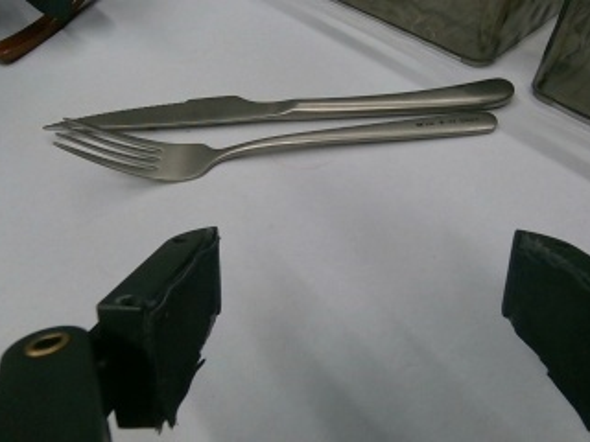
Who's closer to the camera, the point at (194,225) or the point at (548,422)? point at (548,422)
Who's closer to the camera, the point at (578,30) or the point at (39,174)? point at (578,30)
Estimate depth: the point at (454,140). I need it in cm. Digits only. 17.7
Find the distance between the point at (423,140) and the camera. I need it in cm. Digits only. 17.9
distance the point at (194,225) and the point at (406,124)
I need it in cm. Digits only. 10.4
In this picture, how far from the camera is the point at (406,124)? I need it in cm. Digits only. 18.2
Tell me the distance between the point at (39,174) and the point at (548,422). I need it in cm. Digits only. 22.8
